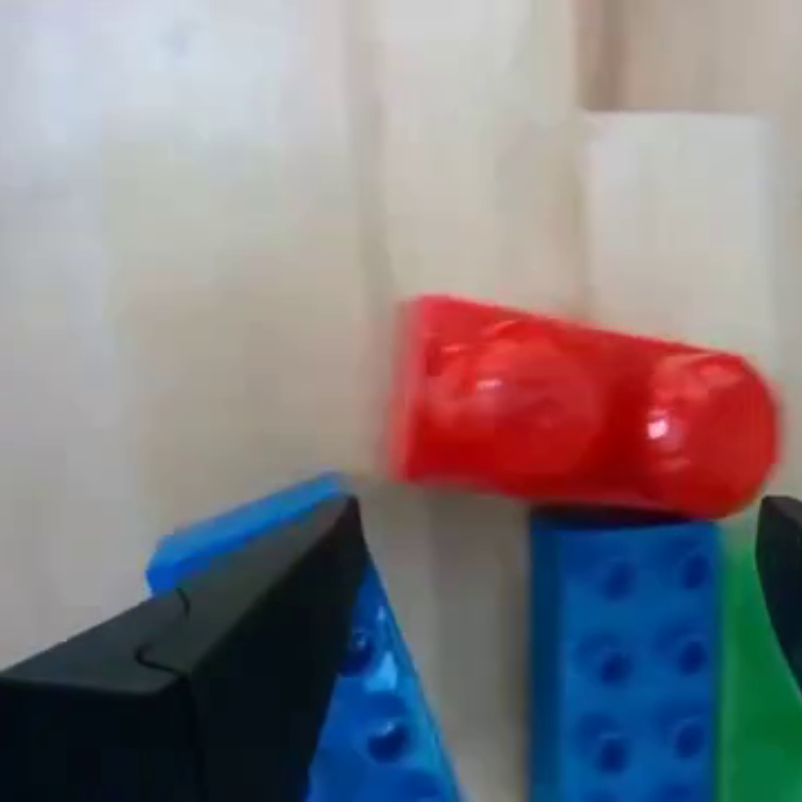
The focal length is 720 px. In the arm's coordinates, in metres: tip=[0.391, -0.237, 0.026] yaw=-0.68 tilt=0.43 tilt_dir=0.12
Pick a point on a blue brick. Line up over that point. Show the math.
Blue brick: pixel (624, 647)
Going straight down, the gripper lands at: (502, 499)
Offset right in the image: about 0.015 m
Offset up in the image: about -0.024 m
Image right, in the arm's axes = (cos(yaw), sin(yaw)) = (cos(-0.68), sin(-0.68)) = (0.778, -0.629)
Image up, in the arm's axes = (-sin(yaw), cos(yaw)) = (0.629, 0.778)
Move = offset right * image right + offset up * image up = 0.015 * (0.778, -0.629) + (-0.024) * (0.629, 0.778) = (-0.003, -0.028) m
Target = tip + move = (0.391, -0.237) + (-0.003, -0.028) = (0.388, -0.265) m
Distance to move = sqrt((-0.003)^2 + (-0.028)^2) = 0.028 m
Lined up to begin with (within 0.02 m)? 0.028 >= 0.02, so no
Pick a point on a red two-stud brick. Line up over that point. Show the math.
Red two-stud brick: pixel (578, 424)
Going straight down, the gripper lands at: (502, 499)
Offset right in the image: about 0.002 m
Offset up in the image: about 0.016 m
Image right, in the arm's axes = (cos(yaw), sin(yaw)) = (cos(-0.68), sin(-0.68)) = (0.778, -0.629)
Image up, in the arm's axes = (-sin(yaw), cos(yaw)) = (0.629, 0.778)
Move = offset right * image right + offset up * image up = 0.002 * (0.778, -0.629) + 0.016 * (0.629, 0.778) = (0.012, 0.011) m
Target = tip + move = (0.391, -0.237) + (0.012, 0.011) = (0.403, -0.226) m
Distance to move = sqrt(0.012^2 + 0.011^2) = 0.016 m
Lined up to begin with (within 0.02 m)? 0.016 < 0.02, so yes
